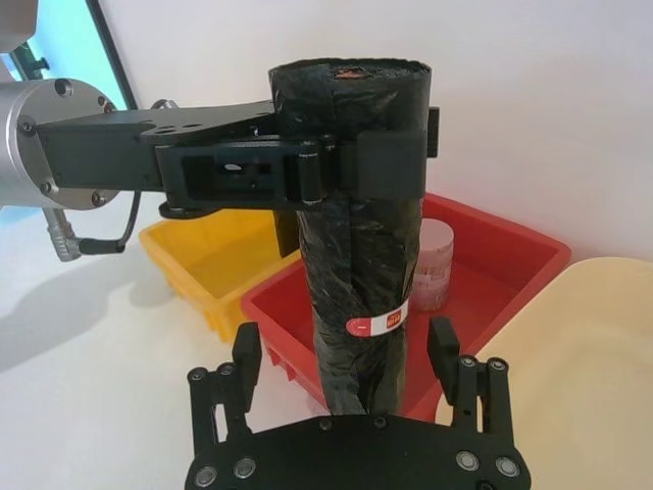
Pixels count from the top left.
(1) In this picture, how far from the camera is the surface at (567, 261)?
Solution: 340 millimetres, roughly.
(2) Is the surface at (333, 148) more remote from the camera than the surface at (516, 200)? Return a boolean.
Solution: false
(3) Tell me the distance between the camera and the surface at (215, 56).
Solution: Roughly 593 millimetres.
